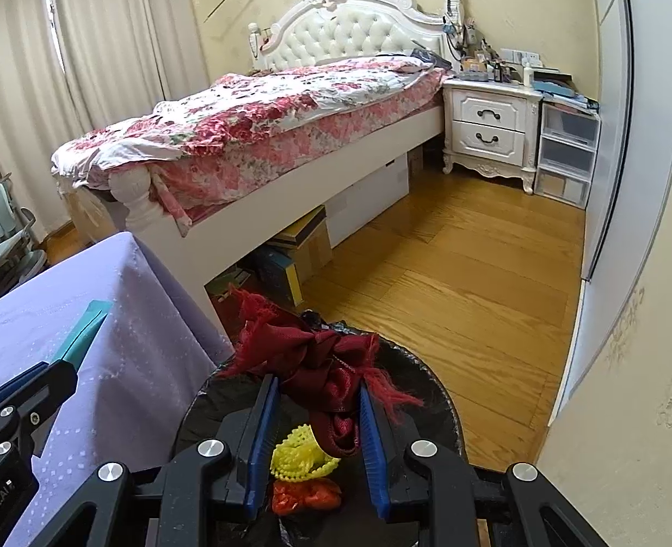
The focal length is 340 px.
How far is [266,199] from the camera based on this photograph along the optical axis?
929 mm

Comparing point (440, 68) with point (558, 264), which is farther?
point (440, 68)

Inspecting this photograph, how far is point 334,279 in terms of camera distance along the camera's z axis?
46.26 inches

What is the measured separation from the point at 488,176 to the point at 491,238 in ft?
1.916

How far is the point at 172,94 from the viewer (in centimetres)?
256.8

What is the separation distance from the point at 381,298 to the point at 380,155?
61.6 centimetres

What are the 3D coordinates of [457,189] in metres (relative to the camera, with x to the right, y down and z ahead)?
(0.636, -0.448, 1.648)

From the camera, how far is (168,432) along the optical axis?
0.261 meters

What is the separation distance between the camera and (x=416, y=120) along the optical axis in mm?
1457

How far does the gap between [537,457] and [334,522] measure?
0.517m

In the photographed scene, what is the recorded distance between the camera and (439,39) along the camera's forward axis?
163.9 cm

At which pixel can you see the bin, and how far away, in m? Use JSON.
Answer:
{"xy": [406, 540], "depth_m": 0.193}

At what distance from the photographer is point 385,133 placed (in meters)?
1.293

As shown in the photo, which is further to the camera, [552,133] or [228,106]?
[552,133]

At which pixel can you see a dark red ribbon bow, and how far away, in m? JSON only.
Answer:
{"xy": [313, 360], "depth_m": 0.114}

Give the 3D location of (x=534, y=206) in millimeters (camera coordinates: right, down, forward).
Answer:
(997, -357, 1460)

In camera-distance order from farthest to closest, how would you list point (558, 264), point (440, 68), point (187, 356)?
point (440, 68) → point (558, 264) → point (187, 356)

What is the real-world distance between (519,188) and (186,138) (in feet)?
5.432

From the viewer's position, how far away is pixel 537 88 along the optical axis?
52.15 inches
